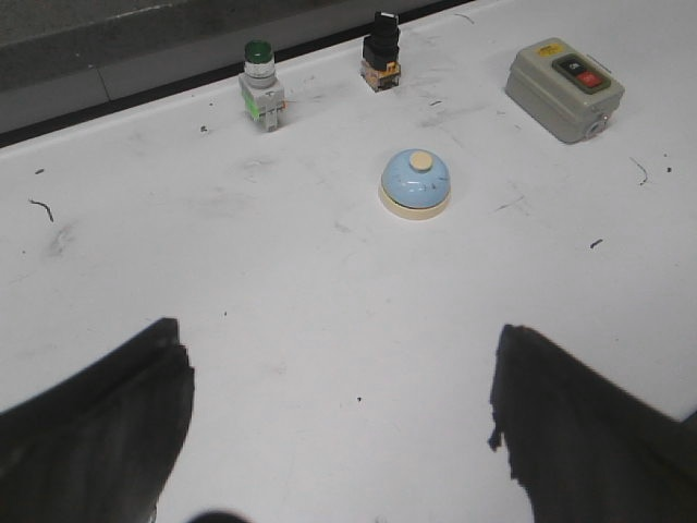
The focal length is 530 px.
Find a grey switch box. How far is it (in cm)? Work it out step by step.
Pixel: (555, 82)
Edge pixels: (515, 57), (607, 122)
Span in the image = sqrt((607 - 515)^2 + (122 - 57)^2) = 113 px
True span: about 10.8 cm
Depth = focal length * true span / span in the image = 530 * 10.8 / 113 = 50.7 cm
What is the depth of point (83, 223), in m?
0.442
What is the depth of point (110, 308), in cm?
39.9
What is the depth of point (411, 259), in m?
0.439
